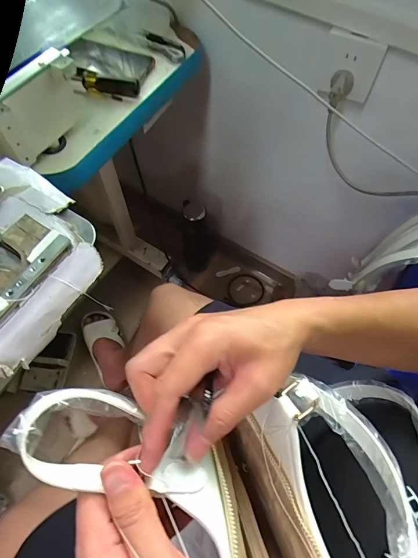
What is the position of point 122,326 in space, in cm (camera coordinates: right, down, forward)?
(-28.1, 15.6, 114.8)

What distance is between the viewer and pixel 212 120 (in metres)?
0.796

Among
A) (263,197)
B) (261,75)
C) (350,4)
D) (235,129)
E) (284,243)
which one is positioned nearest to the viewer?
(350,4)

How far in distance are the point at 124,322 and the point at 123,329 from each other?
0.89 inches

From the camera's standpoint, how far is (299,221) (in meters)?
0.910

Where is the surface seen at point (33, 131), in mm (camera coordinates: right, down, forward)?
(-249, -210, 502)

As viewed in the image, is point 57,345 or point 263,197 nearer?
point 263,197

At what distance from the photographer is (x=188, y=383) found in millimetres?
229

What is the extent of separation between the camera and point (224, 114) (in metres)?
0.752

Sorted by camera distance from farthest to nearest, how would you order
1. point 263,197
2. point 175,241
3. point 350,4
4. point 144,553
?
point 175,241 → point 263,197 → point 350,4 → point 144,553

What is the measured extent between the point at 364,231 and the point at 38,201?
2.203ft

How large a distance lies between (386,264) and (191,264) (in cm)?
71.5

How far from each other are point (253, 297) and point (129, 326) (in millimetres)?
421

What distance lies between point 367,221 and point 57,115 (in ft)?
2.001

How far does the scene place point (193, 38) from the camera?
647 mm

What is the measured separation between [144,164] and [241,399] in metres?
0.905

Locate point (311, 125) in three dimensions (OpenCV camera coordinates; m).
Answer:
(0.175, -0.262, 0.601)

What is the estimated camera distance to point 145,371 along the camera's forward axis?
24.6 cm

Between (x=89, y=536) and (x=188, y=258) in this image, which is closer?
(x=89, y=536)

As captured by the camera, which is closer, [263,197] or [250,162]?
[250,162]

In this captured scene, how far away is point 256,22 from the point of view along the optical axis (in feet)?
1.850

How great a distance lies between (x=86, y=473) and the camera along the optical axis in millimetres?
217

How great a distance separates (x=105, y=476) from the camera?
0.679 ft
